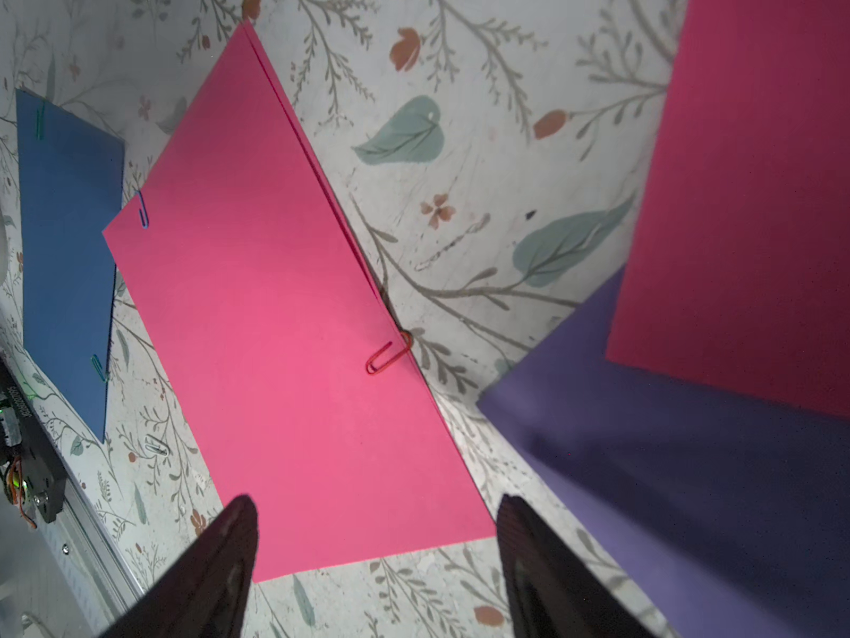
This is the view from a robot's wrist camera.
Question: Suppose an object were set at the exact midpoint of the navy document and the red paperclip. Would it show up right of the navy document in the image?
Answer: Yes

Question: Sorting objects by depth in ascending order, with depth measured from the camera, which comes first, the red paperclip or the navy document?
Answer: The red paperclip

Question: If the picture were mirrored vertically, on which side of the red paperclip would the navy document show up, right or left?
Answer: Left

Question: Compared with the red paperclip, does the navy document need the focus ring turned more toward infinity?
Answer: Yes

